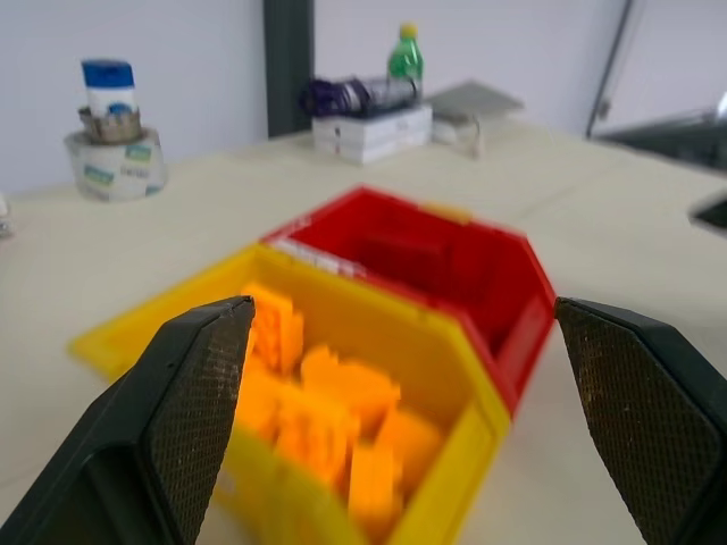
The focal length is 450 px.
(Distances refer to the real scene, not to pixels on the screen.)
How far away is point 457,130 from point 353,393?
600mm

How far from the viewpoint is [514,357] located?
0.26 m

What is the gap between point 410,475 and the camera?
0.662 feet

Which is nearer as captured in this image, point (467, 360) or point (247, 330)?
point (247, 330)

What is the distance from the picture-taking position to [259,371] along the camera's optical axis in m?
0.24

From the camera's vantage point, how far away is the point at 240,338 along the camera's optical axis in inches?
3.74

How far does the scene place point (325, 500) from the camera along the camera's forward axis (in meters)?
0.14

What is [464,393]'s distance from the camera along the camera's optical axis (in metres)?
0.22

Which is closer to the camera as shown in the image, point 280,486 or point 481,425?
point 280,486

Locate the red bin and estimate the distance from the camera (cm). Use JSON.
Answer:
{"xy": [500, 267], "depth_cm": 31.4}

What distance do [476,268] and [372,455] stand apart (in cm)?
16.8

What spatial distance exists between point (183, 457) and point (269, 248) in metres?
0.22

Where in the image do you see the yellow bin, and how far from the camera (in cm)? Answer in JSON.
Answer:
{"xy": [454, 397], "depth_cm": 22.6}

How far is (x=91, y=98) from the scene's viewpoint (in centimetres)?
46.1

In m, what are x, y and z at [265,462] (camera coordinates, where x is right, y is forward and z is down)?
(-0.033, 0.149, 0.063)

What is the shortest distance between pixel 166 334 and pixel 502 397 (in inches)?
7.50

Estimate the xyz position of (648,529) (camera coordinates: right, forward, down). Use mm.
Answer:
(44, 69, 40)

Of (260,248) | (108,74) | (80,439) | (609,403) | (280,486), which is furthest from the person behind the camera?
(108,74)

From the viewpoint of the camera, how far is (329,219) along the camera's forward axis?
1.073 feet
